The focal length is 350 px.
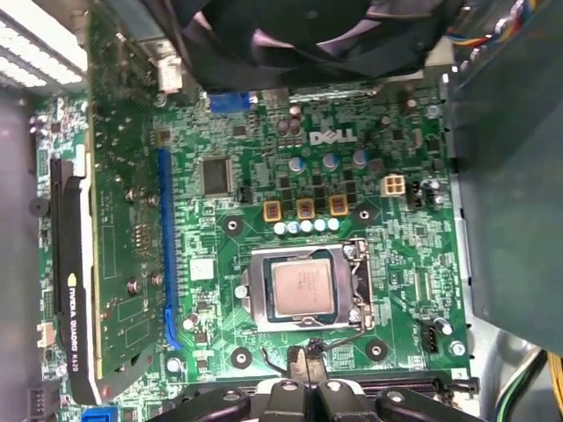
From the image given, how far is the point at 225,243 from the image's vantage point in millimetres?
201

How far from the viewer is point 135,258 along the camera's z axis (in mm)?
159

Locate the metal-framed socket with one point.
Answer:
(309,285)

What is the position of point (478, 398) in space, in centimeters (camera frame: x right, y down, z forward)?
(11.2, 10.3, 19.4)

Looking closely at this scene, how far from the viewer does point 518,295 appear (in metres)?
0.154

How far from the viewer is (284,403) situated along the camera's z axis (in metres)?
0.094

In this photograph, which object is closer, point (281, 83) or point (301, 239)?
point (281, 83)

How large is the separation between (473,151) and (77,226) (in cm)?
19.1

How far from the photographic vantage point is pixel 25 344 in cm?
20.1

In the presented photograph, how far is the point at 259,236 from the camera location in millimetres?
200

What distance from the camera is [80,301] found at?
0.132 m

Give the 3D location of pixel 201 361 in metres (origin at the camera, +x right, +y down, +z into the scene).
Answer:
(-0.044, 0.083, 0.196)

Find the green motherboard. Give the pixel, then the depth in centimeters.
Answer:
(387, 255), 19.5 centimeters

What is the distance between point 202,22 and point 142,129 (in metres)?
0.070

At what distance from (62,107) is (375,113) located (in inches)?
7.47

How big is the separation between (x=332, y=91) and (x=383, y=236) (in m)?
0.089

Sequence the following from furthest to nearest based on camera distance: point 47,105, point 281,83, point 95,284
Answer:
point 47,105 > point 281,83 > point 95,284

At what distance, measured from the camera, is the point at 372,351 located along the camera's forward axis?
0.628 ft

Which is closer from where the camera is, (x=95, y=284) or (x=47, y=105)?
(x=95, y=284)
